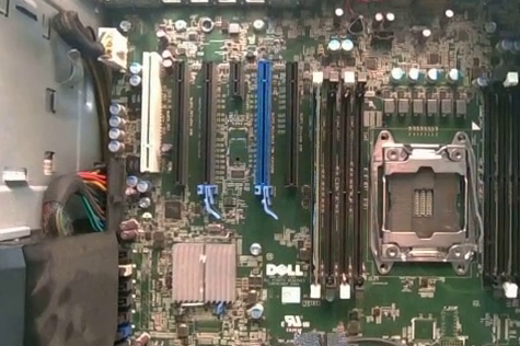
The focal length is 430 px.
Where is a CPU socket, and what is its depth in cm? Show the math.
Position in the image: (425, 212)
Edge pixels: (424, 145), (424, 262)
Size in pixels = 262 - 145 = 117 px
Physical size ~ 8.5 cm
Distance = focal length * physical size / size in pixels = 430 * 8.5 / 117 = 31.2 cm
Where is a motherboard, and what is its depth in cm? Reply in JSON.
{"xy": [337, 163], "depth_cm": 31.8}
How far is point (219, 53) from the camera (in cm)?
32.4
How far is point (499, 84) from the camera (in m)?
0.306
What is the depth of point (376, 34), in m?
0.311
